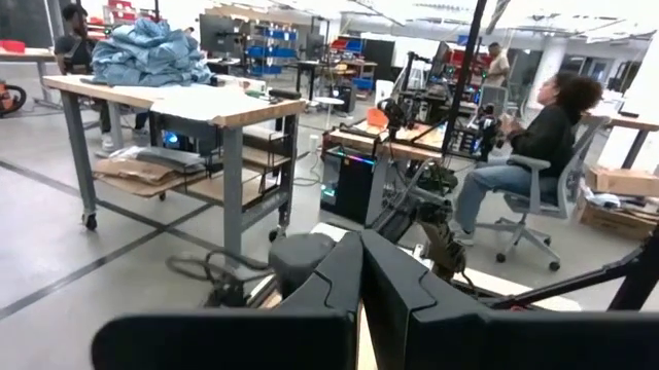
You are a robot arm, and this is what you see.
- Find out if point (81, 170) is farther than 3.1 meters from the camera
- no
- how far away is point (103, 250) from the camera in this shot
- 2.3 meters
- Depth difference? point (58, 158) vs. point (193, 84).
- 1.6 meters
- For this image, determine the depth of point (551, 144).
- 2.2 meters
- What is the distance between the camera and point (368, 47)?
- 5.6 meters
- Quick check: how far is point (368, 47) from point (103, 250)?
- 4.8 meters
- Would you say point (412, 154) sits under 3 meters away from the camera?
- yes
